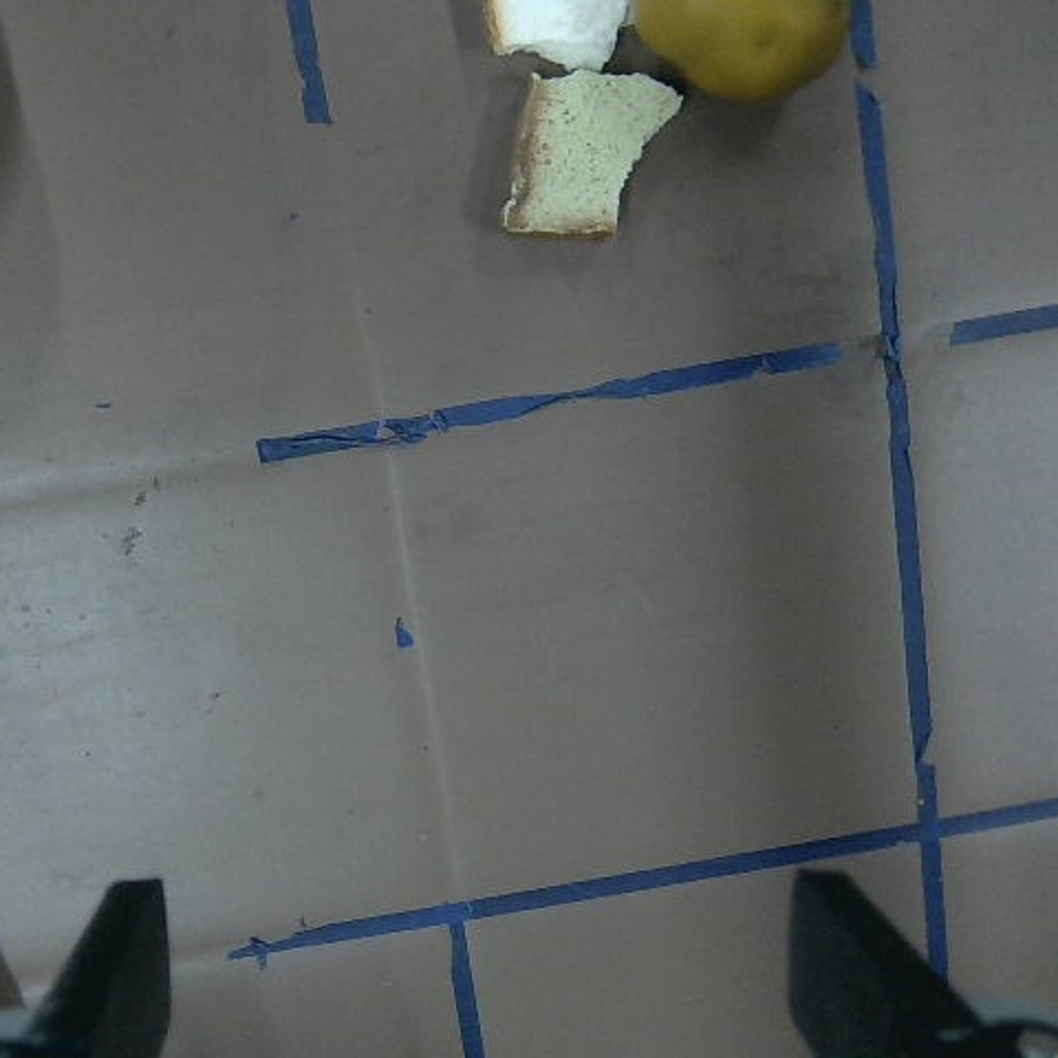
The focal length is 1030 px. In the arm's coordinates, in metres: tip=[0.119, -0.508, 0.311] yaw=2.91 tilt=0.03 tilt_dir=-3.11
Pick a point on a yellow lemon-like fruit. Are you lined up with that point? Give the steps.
Yellow lemon-like fruit: pixel (741, 49)
Where the gripper would land: (406, 583)
Error right in the picture ≈ 0.132 m
Error up in the picture ≈ 0.215 m
Picture right, in the arm's axes = (cos(yaw), sin(yaw)) = (cos(2.91), sin(2.91)) = (-0.973, 0.230)
Picture up, in the arm's axes = (-sin(yaw), cos(yaw)) = (-0.230, -0.973)
Move = error right * picture right + error up * picture up = 0.132 * (-0.973, 0.230) + 0.215 * (-0.230, -0.973) = (-0.178, -0.179) m
Goal = tip + move = (0.119, -0.508) + (-0.178, -0.179) = (-0.059, -0.687) m
Distance to move = sqrt((-0.178)^2 + (-0.179)^2) = 0.252 m
Lined up (within 0.02 m)? 0.252 >= 0.02, so no
